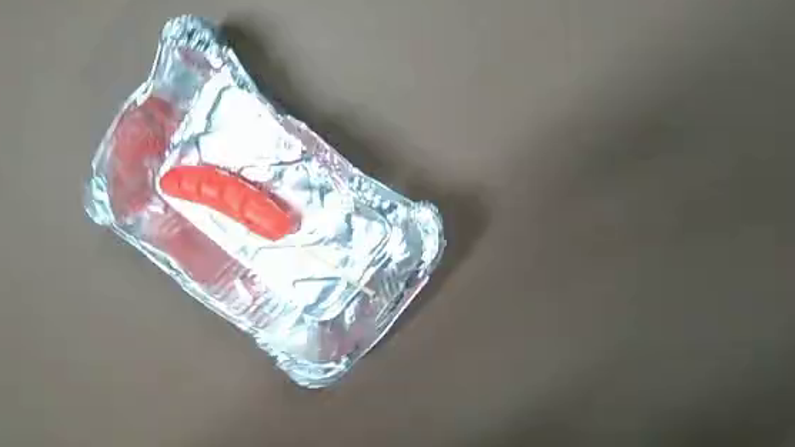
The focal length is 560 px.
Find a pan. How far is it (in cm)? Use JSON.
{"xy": [356, 254], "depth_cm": 39.6}
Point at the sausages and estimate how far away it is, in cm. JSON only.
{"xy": [224, 202], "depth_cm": 40.0}
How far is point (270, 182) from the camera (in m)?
0.390
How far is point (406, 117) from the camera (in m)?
0.372
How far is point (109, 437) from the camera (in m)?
0.508
